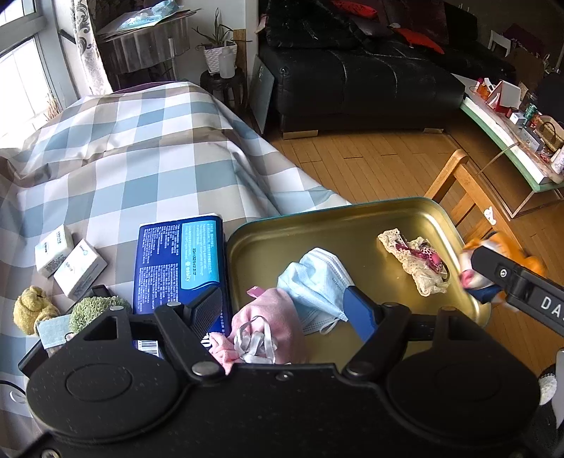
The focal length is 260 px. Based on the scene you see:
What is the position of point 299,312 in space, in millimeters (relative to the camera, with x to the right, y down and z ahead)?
(14, 83, 254)

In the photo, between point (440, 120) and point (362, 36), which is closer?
point (362, 36)

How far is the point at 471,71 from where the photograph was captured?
1.434 meters

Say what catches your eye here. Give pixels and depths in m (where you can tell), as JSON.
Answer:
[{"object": "yellow plush", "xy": [32, 307]}, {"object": "pink towel", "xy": [279, 317], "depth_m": 0.205}, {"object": "blue face mask", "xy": [317, 278], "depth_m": 0.256}, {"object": "blue packet", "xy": [176, 257], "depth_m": 0.237}, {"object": "gold metal tray", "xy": [275, 247], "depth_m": 0.313}, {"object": "lace-trimmed cloth", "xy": [416, 261]}]

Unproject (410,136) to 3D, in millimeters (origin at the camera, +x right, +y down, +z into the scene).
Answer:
(623, -465, 1147)

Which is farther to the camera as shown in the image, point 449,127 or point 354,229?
point 449,127

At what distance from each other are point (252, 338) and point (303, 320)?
0.081 m

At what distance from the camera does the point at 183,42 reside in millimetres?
676

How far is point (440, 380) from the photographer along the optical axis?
1.95 inches

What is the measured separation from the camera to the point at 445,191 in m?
0.380

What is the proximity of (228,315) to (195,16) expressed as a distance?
43.32 inches

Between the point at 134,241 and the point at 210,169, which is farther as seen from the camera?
the point at 210,169

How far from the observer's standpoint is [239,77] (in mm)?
937

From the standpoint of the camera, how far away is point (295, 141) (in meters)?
1.047

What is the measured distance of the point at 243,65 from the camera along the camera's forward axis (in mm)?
978

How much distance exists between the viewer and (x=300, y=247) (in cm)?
31.4

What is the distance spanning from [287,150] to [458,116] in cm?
96.9

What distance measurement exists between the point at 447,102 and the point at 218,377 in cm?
138.3
